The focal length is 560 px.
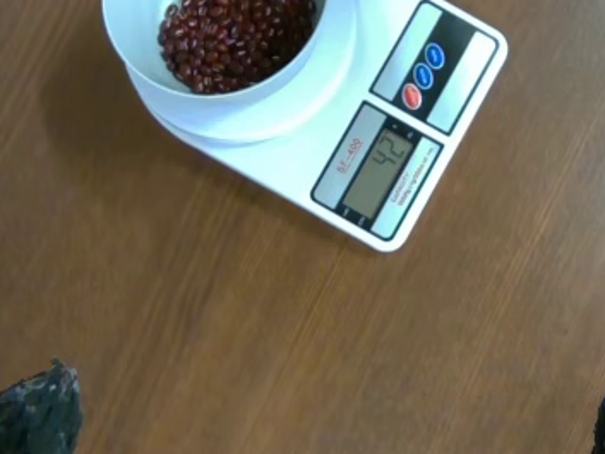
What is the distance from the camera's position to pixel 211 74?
321mm

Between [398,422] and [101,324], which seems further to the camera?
[101,324]

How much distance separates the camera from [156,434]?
352 millimetres

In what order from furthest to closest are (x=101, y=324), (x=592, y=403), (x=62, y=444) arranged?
(x=101, y=324), (x=592, y=403), (x=62, y=444)

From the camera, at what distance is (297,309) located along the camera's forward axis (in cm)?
34.7

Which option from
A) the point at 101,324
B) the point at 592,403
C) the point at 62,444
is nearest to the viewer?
the point at 62,444

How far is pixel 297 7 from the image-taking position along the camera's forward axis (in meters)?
0.321

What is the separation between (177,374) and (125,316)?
0.050 meters

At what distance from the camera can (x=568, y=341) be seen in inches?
12.57

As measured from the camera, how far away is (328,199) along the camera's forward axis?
33.0 cm

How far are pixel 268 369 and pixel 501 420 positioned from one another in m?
0.142

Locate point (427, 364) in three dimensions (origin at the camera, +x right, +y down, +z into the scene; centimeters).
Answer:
(7.5, 8.2, 33.1)

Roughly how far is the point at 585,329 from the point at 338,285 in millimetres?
150

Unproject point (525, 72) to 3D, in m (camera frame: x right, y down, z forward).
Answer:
(0.142, -0.098, 0.340)

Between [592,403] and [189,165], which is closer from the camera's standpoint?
[592,403]

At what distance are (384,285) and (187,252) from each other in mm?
127

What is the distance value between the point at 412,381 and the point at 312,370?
60 mm

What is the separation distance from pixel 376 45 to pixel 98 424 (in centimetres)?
29.0

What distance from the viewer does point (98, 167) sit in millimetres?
379

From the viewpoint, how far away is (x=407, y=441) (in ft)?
1.076

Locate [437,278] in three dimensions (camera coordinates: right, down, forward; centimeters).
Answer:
(8.3, 3.1, 33.5)

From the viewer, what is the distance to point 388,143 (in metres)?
0.330

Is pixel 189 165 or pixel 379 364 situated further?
pixel 189 165
